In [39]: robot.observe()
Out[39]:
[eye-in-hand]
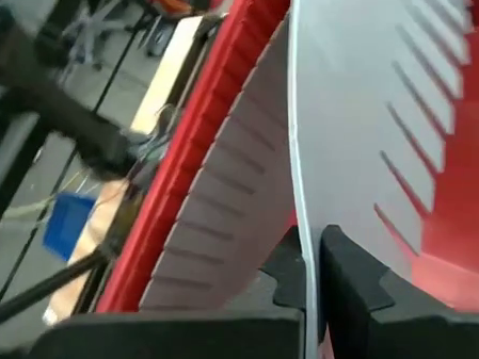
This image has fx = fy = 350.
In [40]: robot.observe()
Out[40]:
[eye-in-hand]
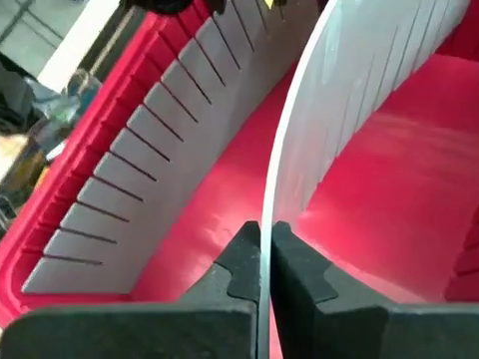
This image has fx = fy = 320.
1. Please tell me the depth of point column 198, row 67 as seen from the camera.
0.378 metres
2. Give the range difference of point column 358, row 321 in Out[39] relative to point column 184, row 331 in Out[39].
0.026 metres
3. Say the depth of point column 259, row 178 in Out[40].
0.464 metres
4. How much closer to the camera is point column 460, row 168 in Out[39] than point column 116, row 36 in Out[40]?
0.298 metres
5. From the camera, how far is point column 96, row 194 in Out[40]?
0.334 metres
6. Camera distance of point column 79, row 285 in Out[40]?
0.362 metres
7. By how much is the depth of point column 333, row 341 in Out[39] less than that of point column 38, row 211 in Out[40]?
0.236 metres
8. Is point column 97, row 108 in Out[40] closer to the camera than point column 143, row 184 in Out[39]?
yes
